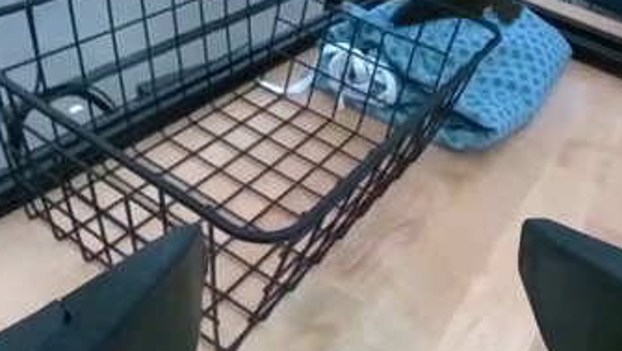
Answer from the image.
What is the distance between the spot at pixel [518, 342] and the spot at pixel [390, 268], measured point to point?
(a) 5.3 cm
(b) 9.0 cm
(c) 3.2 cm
(b)
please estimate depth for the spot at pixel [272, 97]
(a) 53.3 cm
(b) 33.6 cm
(a)
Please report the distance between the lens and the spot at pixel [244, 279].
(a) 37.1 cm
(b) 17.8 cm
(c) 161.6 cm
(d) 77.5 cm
(a)
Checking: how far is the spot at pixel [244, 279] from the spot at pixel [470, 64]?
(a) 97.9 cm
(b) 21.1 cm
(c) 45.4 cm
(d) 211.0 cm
(b)
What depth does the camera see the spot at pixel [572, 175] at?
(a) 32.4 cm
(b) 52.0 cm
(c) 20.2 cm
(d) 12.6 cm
(b)
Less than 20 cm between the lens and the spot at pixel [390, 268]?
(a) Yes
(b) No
(b)
